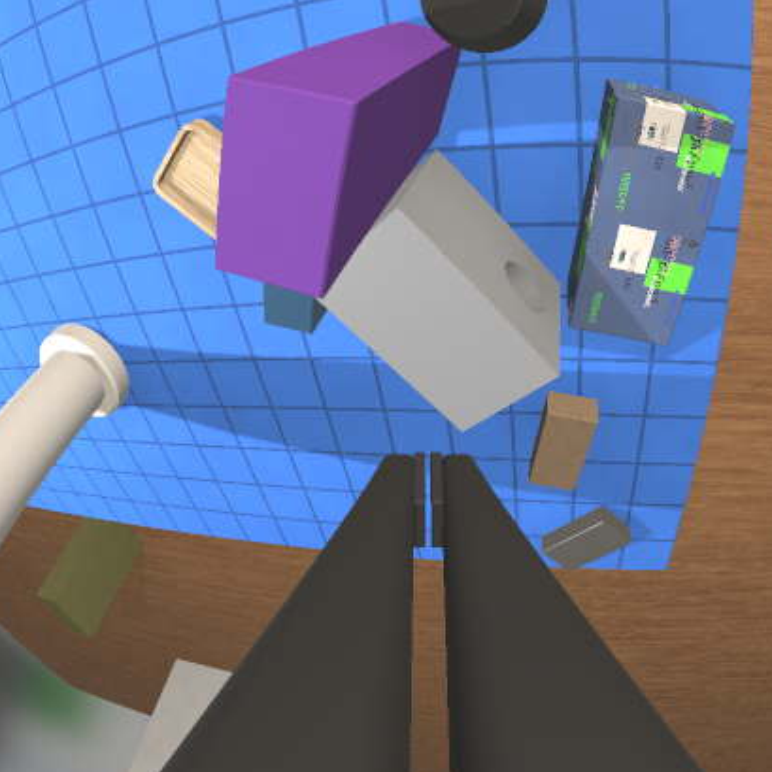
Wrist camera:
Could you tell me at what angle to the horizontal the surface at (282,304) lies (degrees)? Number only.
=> 0
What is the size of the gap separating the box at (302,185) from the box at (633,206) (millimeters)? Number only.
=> 73
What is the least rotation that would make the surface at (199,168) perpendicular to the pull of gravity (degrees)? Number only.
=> 0
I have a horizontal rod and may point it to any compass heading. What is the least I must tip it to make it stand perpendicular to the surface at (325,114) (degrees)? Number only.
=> 90
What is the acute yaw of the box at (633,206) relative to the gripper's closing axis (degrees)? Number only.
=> 86
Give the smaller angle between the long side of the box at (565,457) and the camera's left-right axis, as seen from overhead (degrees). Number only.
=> 89
